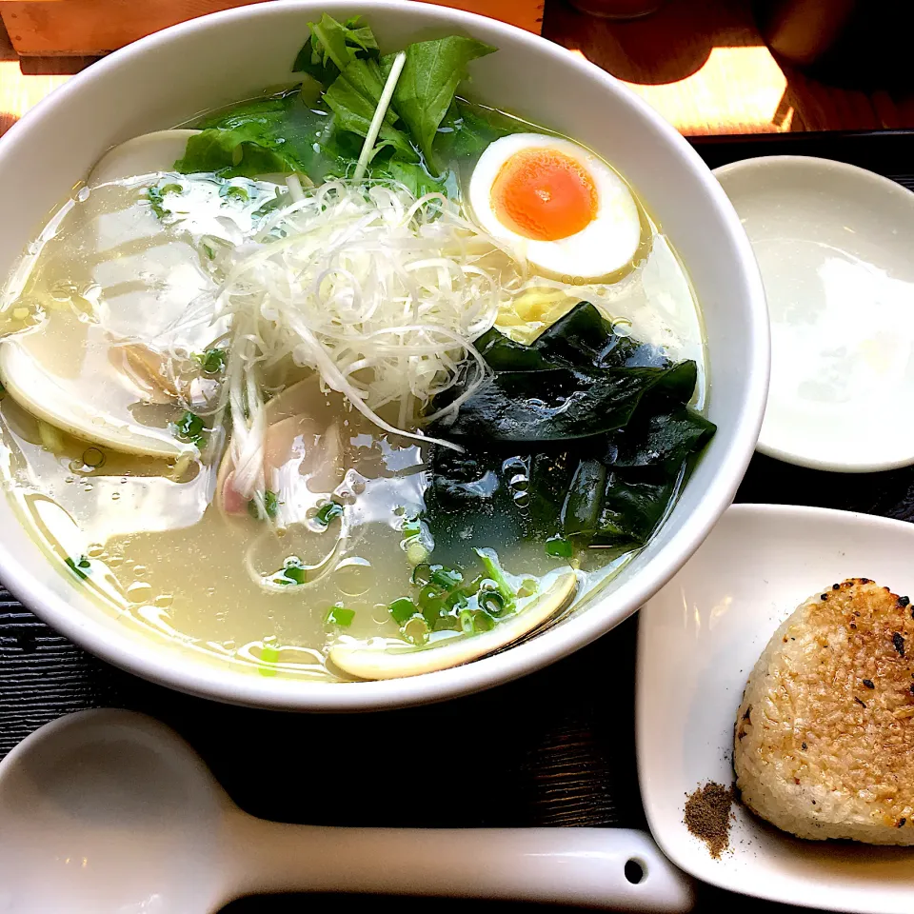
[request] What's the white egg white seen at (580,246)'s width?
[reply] Something like 0.037 m.
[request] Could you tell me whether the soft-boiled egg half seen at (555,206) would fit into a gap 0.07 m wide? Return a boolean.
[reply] True
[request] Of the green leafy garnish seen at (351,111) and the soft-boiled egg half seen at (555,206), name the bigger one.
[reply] That would be the green leafy garnish.
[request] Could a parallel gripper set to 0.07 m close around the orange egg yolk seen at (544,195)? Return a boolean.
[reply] True
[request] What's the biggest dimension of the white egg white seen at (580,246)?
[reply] I make the white egg white seen at (580,246) about 0.053 m.
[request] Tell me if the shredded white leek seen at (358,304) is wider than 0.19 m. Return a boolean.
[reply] False
